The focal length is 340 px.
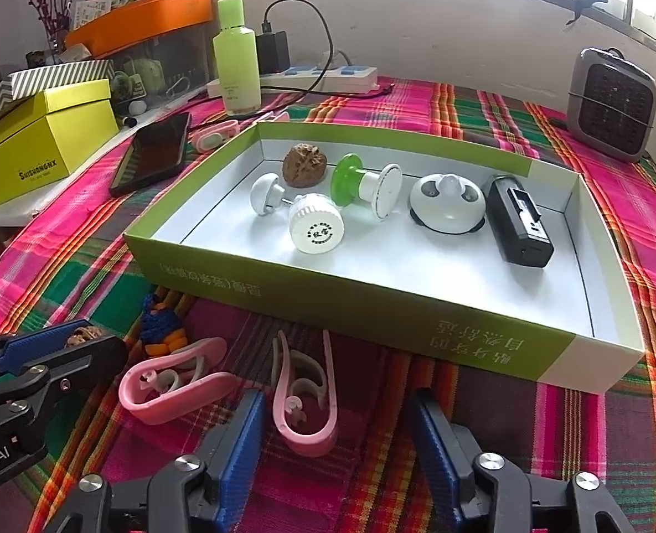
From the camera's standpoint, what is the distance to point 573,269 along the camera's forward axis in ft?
0.530

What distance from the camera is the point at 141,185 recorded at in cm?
26.6

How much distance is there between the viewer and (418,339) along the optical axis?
12.5cm

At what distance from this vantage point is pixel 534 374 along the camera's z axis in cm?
11.5

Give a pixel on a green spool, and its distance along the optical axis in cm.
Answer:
(365, 184), 18.6 cm

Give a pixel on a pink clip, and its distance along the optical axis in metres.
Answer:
[307,402], 0.117 metres

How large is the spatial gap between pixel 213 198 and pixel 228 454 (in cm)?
17.7

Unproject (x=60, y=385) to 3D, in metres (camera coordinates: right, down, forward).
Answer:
(-0.102, 0.040, 0.092)

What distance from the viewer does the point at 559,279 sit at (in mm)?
156

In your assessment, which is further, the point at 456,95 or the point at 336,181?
the point at 456,95

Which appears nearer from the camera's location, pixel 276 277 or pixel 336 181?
pixel 276 277

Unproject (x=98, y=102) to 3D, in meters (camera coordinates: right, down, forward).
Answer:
(-0.337, -0.258, 0.379)

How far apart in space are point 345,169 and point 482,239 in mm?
88

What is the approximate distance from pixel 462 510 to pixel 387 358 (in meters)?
0.078

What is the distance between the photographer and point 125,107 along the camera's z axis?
501 mm

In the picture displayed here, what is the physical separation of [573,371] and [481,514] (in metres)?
0.083

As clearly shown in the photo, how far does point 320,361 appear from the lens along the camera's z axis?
0.135 metres

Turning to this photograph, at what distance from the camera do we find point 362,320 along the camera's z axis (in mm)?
129

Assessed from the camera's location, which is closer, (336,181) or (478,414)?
(478,414)
